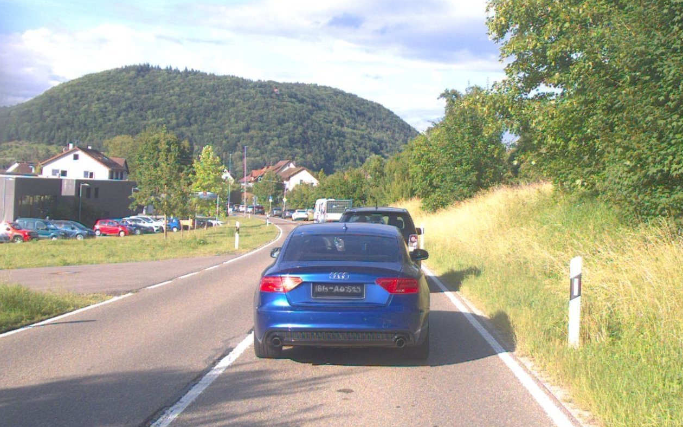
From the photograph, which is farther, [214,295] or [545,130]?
[545,130]

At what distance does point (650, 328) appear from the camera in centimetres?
932

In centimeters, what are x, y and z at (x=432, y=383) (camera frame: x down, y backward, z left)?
(147, -789, -82)

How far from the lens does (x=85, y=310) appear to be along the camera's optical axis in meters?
13.5

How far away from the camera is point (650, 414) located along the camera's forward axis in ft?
19.6

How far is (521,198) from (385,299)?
36498 mm

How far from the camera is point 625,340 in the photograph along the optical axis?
9.14 metres

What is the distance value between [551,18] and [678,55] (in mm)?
7343

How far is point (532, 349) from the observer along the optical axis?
967 centimetres

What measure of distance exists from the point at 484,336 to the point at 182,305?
18.1 feet

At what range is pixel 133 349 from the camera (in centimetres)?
969

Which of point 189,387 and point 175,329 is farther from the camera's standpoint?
point 175,329

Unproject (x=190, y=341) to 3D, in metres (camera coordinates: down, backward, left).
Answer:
(1.43, -10.47, 1.77)

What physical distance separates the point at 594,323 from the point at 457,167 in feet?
154

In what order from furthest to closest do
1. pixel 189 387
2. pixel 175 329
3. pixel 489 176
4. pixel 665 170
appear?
pixel 489 176, pixel 665 170, pixel 175 329, pixel 189 387

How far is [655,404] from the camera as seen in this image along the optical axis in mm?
6278

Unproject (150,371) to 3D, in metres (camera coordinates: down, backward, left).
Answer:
(1.42, -8.47, 1.80)

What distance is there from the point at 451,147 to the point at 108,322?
148 feet

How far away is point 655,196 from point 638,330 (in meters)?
8.68

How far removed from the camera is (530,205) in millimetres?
35576

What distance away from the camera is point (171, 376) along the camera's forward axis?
26.9 ft

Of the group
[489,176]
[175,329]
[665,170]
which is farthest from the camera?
[489,176]

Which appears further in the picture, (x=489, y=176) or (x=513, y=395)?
(x=489, y=176)
